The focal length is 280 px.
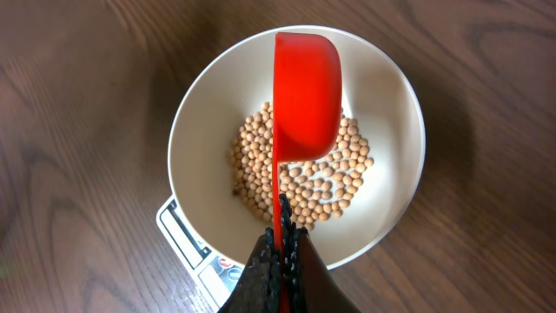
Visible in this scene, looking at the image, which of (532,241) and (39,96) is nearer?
(532,241)

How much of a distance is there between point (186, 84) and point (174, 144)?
0.545 feet

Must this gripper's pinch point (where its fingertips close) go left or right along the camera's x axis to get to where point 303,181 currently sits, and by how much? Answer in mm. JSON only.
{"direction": "right", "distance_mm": 23}

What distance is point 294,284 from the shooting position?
0.07 metres

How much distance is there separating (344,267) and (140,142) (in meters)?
0.27

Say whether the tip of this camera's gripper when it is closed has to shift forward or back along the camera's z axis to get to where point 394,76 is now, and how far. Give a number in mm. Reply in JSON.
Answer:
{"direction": "forward", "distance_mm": 81}

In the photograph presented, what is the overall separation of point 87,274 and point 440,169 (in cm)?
38.0

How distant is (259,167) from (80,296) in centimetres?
25.5

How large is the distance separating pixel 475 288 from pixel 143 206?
32.2 centimetres

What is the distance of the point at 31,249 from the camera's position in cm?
34.0

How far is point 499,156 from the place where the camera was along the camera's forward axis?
0.776ft

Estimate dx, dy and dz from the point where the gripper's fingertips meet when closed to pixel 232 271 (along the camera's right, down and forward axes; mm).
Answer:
(-38, 70, 157)

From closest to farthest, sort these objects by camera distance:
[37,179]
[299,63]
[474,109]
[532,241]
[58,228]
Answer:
[299,63] < [532,241] < [474,109] < [58,228] < [37,179]

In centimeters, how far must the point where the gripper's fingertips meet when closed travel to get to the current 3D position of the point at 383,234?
8.0

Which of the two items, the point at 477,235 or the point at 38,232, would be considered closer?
the point at 477,235

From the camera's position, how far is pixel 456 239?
22.9 centimetres

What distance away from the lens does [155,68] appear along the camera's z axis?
1.203 ft

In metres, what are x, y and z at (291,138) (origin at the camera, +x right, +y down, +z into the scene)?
(0.006, -0.006, 0.101)

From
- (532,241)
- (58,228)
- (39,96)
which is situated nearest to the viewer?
(532,241)

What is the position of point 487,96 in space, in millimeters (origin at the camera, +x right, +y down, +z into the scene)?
(192, -53, 252)

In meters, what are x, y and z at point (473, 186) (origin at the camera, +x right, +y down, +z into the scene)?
(0.167, 0.027, 0.236)

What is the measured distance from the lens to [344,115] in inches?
9.49

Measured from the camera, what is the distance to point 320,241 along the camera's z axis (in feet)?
0.66

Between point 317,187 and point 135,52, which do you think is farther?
point 135,52

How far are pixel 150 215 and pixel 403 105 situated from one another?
273 mm

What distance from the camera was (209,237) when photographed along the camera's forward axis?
0.599 ft

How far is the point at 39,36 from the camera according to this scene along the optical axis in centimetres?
45.2
